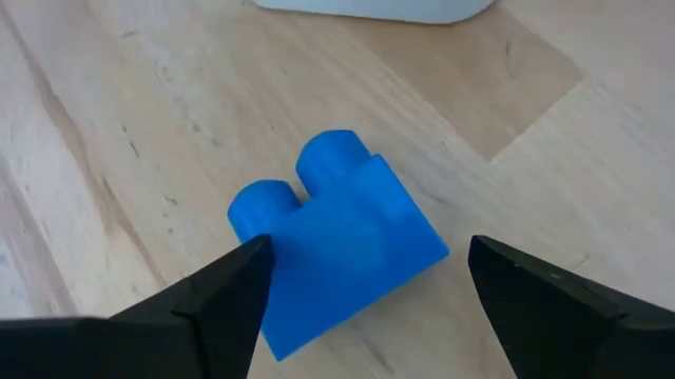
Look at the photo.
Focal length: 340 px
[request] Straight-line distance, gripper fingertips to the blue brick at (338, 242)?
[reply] About 13 mm from the blue brick at (338, 242).
